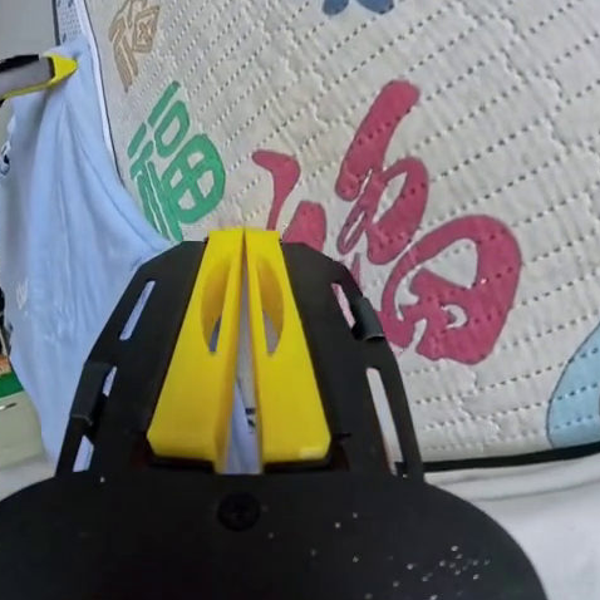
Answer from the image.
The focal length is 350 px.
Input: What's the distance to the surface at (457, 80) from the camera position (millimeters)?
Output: Roughly 135 mm from the viewpoint.
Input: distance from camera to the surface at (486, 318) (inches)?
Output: Its depth is about 6.4 in.
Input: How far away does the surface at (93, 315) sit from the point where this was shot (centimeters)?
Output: It's roughly 34.2 cm from the lens.
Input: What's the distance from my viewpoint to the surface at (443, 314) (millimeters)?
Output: 174 mm.
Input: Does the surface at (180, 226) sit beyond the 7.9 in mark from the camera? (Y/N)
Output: Y
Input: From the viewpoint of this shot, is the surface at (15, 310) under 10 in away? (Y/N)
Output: N
